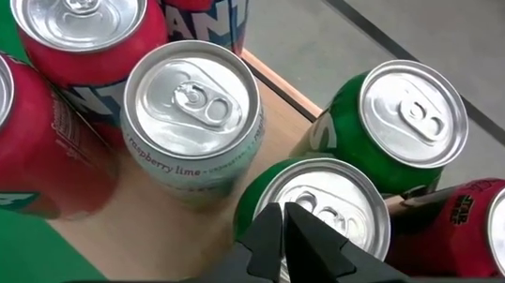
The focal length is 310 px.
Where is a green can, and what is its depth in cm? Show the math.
Position in the image: (390, 126)
Opposite edges: (337, 94), (441, 170)
Apparent size = sqrt((441 - 337)**2 + (170 - 94)**2) = 129 px
Real size ~ 5.9 cm
Depth = focal length * real size / apparent size = 310 * 5.9 / 129 = 14.2 cm
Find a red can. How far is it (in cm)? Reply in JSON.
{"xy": [38, 163], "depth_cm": 12.9}
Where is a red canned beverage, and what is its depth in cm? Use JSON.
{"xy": [88, 37], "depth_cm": 12.5}
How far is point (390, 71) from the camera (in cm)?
14.2
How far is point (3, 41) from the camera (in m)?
0.288
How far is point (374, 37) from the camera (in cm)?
144.2
